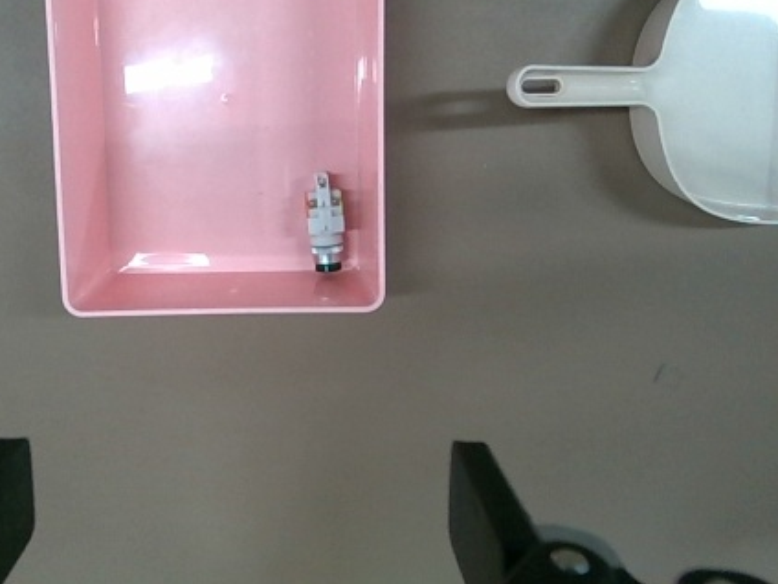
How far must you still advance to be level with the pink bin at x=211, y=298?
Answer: ~388 mm
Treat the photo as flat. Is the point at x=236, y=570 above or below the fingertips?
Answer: below
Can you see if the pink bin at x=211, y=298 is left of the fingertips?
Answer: yes
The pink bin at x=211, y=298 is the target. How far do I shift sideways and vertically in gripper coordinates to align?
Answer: 48 mm left, then 38 mm down
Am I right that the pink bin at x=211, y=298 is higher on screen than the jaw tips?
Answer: yes
